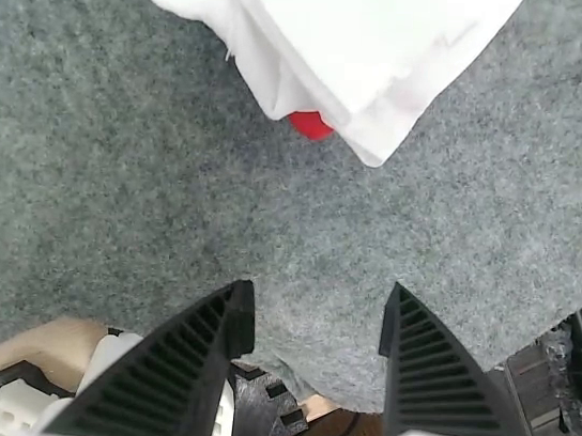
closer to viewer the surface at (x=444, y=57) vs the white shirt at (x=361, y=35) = the white shirt at (x=361, y=35)
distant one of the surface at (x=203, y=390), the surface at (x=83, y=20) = the surface at (x=83, y=20)
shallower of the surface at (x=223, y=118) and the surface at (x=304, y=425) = the surface at (x=223, y=118)
